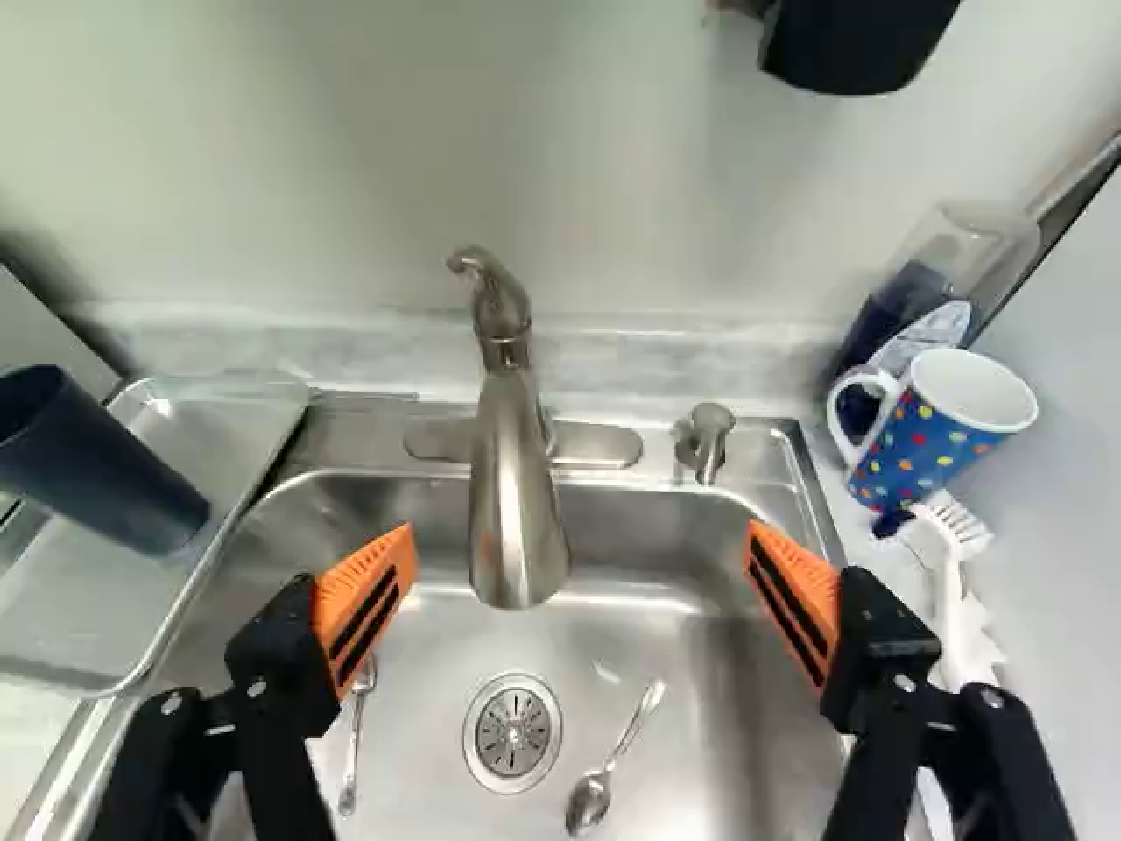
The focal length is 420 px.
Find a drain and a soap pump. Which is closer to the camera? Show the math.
Drain: pixel (510, 733), depth ≈ 47.8 cm
Soap pump: pixel (708, 438), depth ≈ 41.8 cm
Compare the depths: 41.8 < 47.8
Closer to the camera: soap pump
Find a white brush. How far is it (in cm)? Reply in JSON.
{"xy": [950, 561], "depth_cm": 34.8}
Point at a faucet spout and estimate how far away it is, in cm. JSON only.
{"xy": [514, 508], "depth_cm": 19.9}
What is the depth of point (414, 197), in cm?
36.9
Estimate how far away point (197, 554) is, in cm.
38.4
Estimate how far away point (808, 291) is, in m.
0.419
